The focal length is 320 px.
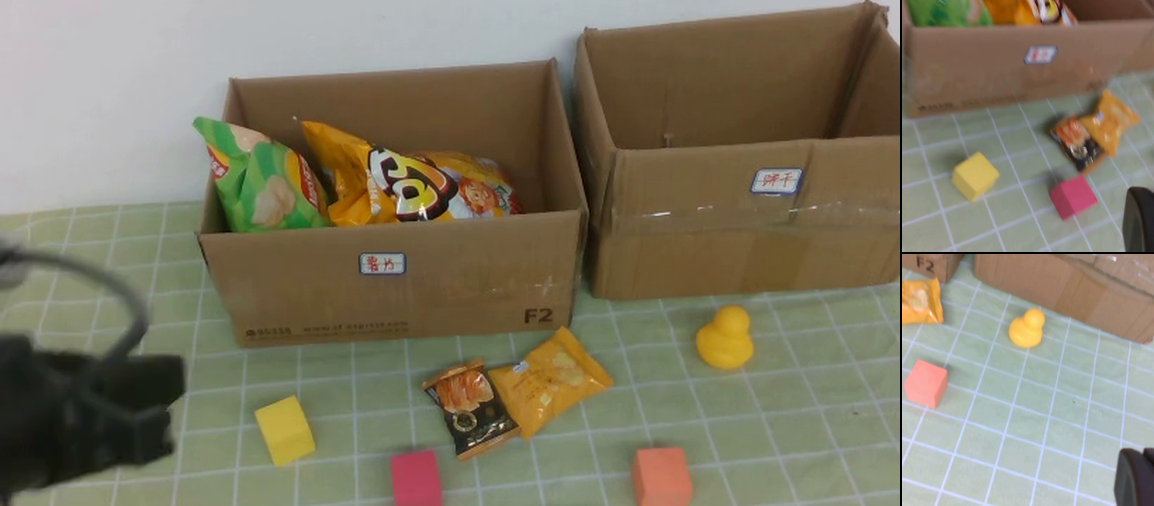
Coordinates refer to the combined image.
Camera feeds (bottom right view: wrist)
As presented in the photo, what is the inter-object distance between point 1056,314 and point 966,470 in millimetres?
266

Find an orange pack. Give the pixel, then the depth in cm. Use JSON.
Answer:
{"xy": [905, 302], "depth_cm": 39.6}

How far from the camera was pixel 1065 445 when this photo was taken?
386 millimetres

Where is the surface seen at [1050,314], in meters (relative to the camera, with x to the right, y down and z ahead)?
(0.034, -0.098, 0.480)

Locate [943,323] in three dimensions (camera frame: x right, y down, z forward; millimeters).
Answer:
(-114, -76, 426)

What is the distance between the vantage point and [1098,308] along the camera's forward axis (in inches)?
17.82

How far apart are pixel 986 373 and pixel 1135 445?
21.0 centimetres

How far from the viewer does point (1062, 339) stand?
463mm

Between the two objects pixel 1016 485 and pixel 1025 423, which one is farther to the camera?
pixel 1025 423

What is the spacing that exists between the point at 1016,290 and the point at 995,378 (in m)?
0.145

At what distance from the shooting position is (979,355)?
416mm

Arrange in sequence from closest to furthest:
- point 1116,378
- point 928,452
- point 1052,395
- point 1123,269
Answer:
point 928,452 → point 1123,269 → point 1052,395 → point 1116,378

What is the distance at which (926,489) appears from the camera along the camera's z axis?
1.064 ft

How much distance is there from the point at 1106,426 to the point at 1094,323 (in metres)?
0.158

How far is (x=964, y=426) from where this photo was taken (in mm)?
366

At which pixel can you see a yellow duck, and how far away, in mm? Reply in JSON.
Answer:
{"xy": [1027, 328], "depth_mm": 423}

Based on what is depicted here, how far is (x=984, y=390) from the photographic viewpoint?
0.394 meters

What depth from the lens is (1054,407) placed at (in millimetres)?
407

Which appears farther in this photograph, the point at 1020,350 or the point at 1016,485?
the point at 1020,350
